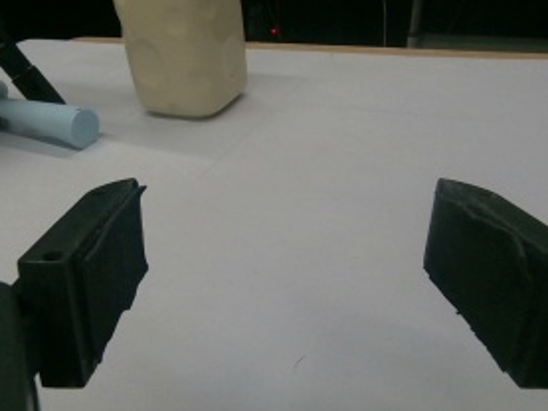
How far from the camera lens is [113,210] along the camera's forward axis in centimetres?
8.2

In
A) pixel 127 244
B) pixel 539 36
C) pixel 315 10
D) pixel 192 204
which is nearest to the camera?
pixel 127 244

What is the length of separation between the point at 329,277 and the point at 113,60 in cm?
45.8

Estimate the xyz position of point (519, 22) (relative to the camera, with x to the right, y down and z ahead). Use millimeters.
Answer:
(849, -636, 1515)

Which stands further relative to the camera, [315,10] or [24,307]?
[315,10]

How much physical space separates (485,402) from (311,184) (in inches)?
5.73

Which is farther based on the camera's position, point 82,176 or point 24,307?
point 82,176

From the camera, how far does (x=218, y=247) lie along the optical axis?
0.712 ft

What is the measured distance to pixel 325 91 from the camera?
0.383 metres

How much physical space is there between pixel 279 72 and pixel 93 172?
0.748 feet

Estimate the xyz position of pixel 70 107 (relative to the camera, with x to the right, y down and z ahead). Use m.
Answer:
(-0.156, -0.075, 0.319)

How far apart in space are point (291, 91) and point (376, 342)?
0.891ft

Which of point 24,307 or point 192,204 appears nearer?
point 24,307

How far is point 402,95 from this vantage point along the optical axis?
36.5 centimetres

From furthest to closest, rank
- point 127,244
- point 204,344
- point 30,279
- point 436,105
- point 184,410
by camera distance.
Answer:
point 436,105, point 204,344, point 184,410, point 127,244, point 30,279

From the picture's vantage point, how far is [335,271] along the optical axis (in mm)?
199

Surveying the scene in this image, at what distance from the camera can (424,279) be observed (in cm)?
19.2

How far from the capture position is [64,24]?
139.4 centimetres

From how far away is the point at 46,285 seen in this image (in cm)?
6.5

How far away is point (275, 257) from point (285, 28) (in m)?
1.853

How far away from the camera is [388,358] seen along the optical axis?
0.161 m

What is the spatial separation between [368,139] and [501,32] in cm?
156.2

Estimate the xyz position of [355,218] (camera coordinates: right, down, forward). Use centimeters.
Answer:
(4.2, 0.7, 23.0)
